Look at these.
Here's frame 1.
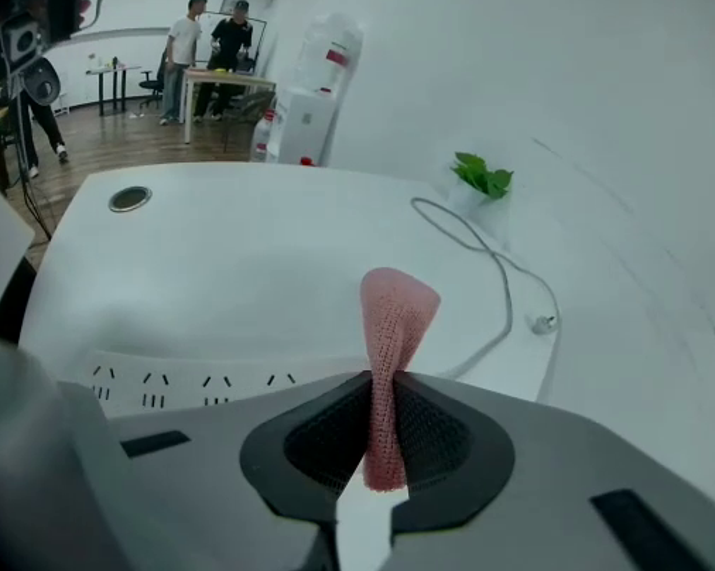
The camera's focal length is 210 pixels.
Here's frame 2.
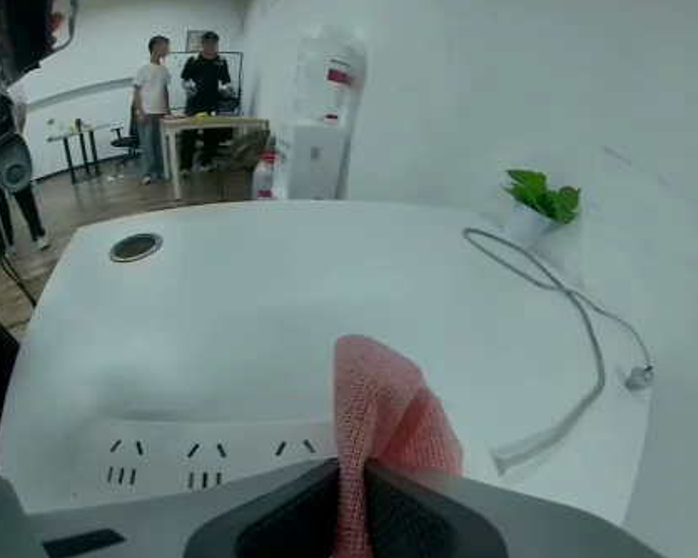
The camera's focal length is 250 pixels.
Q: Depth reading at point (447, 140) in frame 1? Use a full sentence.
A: The estimated depth of point (447, 140) in frame 1 from the camera is 0.606 m.
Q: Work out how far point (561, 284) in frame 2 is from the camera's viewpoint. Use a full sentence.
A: The z-distance from the camera to point (561, 284) in frame 2 is 0.454 m.
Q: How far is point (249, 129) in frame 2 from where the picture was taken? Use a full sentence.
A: The camera sees point (249, 129) in frame 2 at a depth of 2.525 m.
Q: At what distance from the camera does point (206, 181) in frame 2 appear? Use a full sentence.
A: The estimated depth of point (206, 181) in frame 2 from the camera is 2.743 m.
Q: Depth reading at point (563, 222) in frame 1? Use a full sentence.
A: The z-distance from the camera to point (563, 222) in frame 1 is 0.398 m.
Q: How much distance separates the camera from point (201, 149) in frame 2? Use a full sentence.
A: Point (201, 149) in frame 2 appears at a camera distance of 3.107 m.
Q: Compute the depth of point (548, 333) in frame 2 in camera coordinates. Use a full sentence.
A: The distance between the lens and point (548, 333) in frame 2 is 0.289 m.
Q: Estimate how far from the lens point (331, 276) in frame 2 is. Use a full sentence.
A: Point (331, 276) in frame 2 lies at roughly 0.280 m from the camera.
